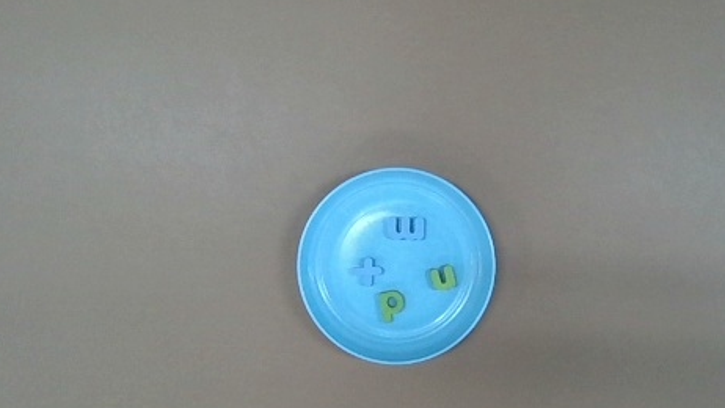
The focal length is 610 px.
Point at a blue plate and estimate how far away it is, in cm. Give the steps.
Position in the image: (427, 327)
Endpoints: (297, 266), (495, 266)
Span in pixels = 495 - 297 = 198 px
Physical span: about 19.9 cm
Depth = focal length * physical span / span in pixels = 610 * 19.9 / 198 = 61.3 cm
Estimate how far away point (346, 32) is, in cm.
61.4
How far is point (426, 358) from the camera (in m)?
0.619
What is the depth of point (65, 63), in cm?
60.8
